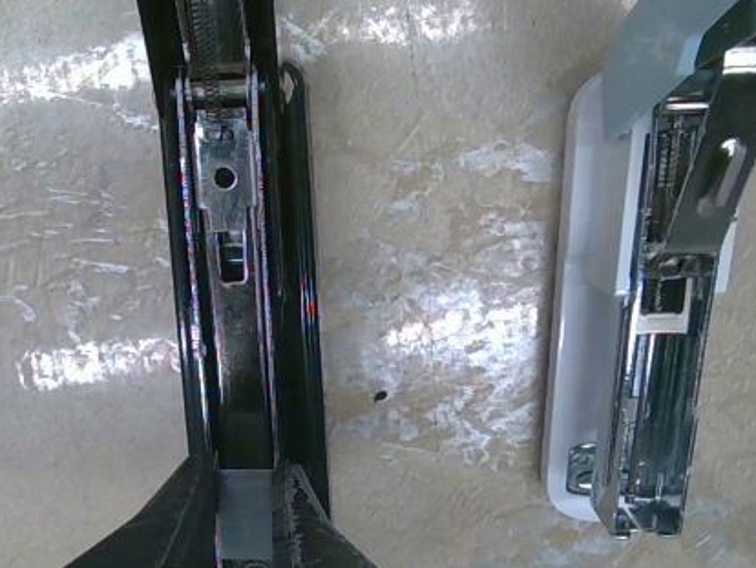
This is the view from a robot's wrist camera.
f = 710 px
Q: you're the gripper. is the narrow grey strip located at (241, 517) less than 0.03 meters from your fingertips? Answer yes or no.
A: Yes
